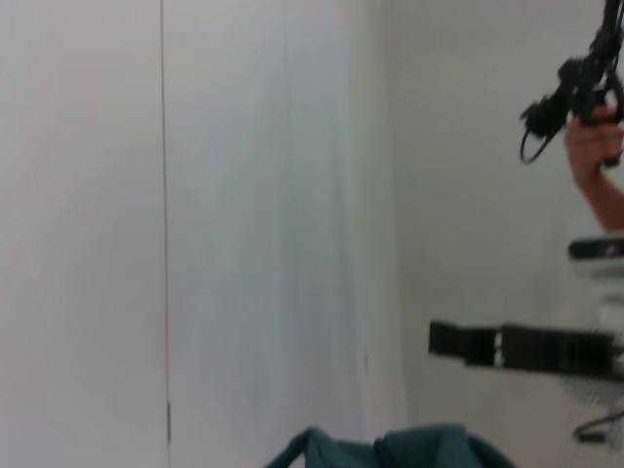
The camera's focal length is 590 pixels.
- please estimate depth for the surface at column 463, row 220
Report lengths in meters. Roughly is fine. Number only.
= 1.7
- Could you work out the distance between the surface at column 560, row 204 and the surface at column 206, row 74? Report lengths in meters. Roughly is fine. Number only.
= 1.2
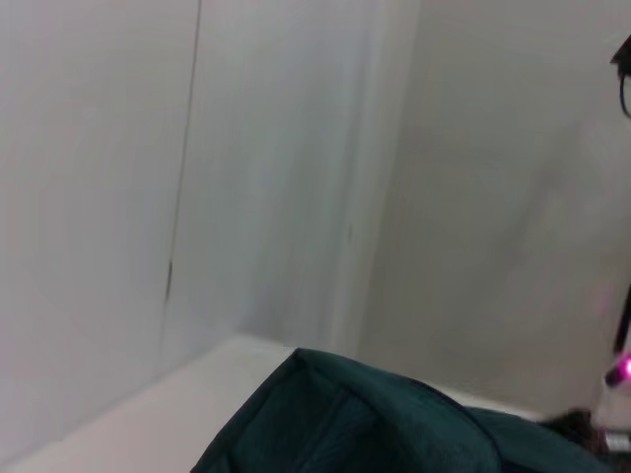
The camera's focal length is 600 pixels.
- please estimate depth for the surface at column 514, row 81
Report lengths in meters. Roughly is fine. Number only.
= 1.6
- Could you work out the distance between the surface at column 514, row 81 and the surface at column 38, row 318? Report lengths in meters. Roughly is fine. Number only.
= 1.4
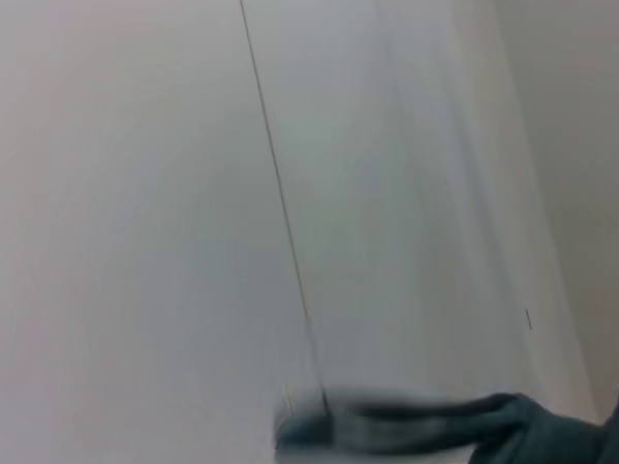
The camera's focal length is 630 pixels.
- please estimate depth for the surface at column 119, row 107
Report lengths in meters. Roughly is fine. Number only.
= 0.5
- Could you work out the distance between the surface at column 262, row 263 and the surface at column 496, row 36? Report lengths in meters. Roughly is fine. Number only.
= 1.2
